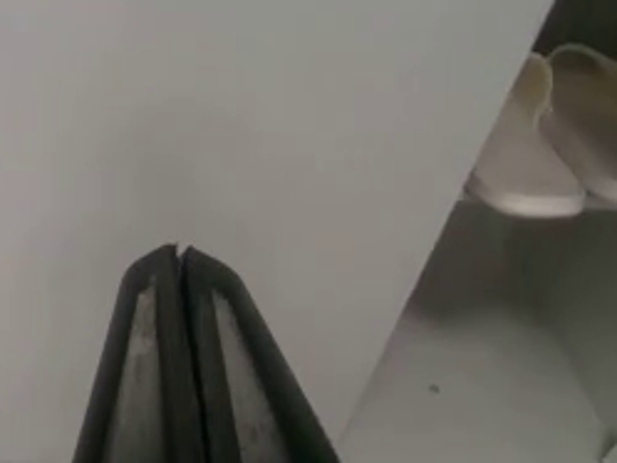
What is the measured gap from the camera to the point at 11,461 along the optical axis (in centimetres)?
46.0

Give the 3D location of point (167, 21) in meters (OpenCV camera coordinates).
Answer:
(-0.055, -0.080, 0.314)

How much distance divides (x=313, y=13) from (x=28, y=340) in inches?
8.32

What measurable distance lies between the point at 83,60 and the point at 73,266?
0.352 ft

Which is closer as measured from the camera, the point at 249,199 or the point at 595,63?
the point at 249,199

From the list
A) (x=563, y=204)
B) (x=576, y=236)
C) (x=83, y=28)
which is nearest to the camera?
(x=83, y=28)

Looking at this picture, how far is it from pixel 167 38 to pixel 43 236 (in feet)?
0.36

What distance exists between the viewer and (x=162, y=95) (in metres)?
0.33

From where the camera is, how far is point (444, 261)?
76.4cm

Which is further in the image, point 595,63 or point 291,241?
point 595,63

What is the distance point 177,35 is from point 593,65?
1.167 feet

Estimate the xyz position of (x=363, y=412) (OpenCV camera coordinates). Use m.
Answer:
(0.037, 0.133, 0.613)

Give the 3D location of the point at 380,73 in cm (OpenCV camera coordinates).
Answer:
(2.6, -6.5, 35.8)

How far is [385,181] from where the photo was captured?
15.64 inches

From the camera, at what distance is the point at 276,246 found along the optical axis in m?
0.40

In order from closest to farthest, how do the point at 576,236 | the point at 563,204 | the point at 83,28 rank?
the point at 83,28, the point at 563,204, the point at 576,236

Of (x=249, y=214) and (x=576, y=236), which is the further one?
(x=576, y=236)

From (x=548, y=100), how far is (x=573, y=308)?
214mm

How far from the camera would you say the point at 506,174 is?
19.50 inches

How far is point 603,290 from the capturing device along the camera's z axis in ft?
2.25

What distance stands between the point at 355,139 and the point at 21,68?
5.87 inches

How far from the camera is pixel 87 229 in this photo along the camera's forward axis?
36.5 cm

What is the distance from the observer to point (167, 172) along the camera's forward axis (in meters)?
0.36
